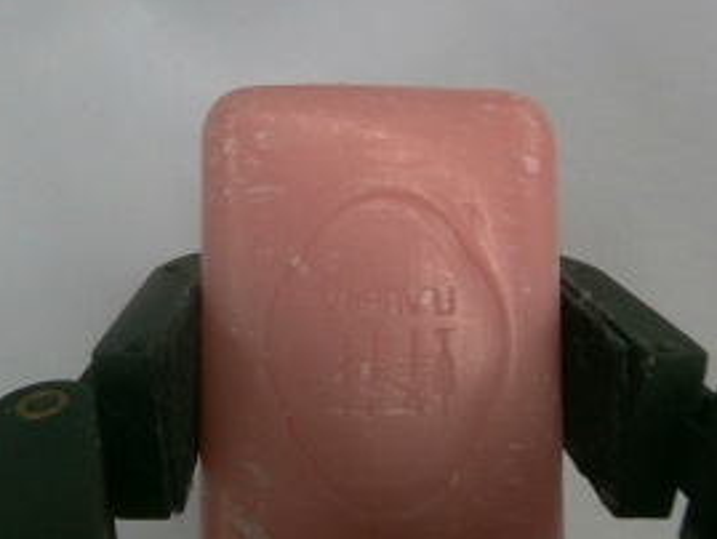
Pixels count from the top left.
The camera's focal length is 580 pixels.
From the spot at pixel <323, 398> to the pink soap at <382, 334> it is 0.5 in.
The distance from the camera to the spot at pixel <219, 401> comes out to 3.1 in.
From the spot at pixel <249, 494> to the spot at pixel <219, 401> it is 0.5 in.
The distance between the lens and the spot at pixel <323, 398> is 3.1 in.
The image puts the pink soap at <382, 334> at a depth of 3.1 in.
